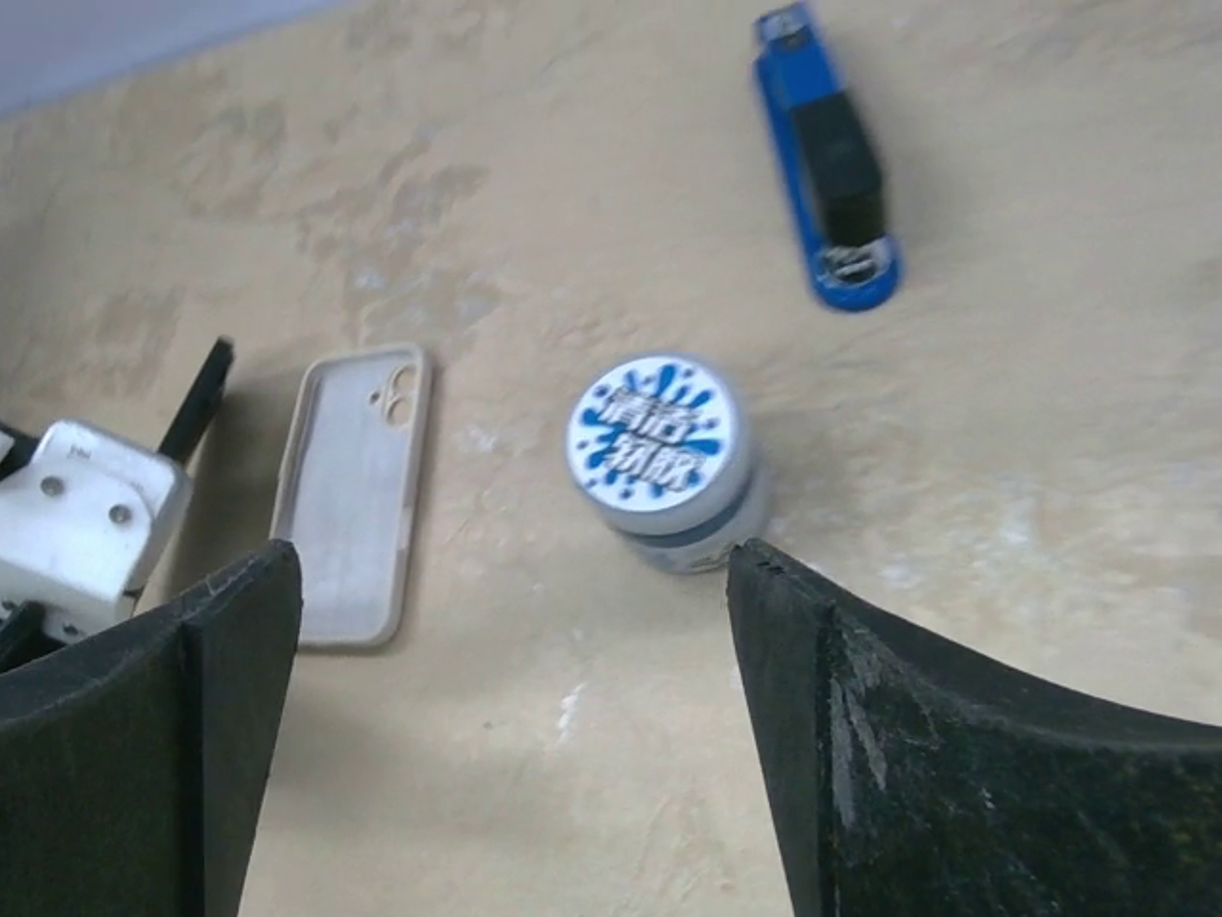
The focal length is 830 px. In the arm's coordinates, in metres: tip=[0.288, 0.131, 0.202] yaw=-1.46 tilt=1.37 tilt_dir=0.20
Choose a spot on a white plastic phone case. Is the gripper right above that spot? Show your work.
White plastic phone case: at (354, 453)
Going straight down, the gripper lands at: (724, 718)
Gap right in the picture ≈ -0.170 m
Gap up in the picture ≈ 0.139 m
Picture right, in the arm's axes = (cos(yaw), sin(yaw)) = (cos(-1.46), sin(-1.46)) = (0.111, -0.994)
Picture up, in the arm's axes = (-sin(yaw), cos(yaw)) = (0.994, 0.111)
Move = gap right × picture right + gap up × picture up = -0.170 × (0.111, -0.994) + 0.139 × (0.994, 0.111) = (0.119, 0.184) m
Target = tip + move = (0.288, 0.131) + (0.119, 0.184) = (0.407, 0.315) m
Distance to move = √(0.119² + 0.184²) = 0.219 m
Lined up (within 0.02 m)? 0.219 ≥ 0.02, so no
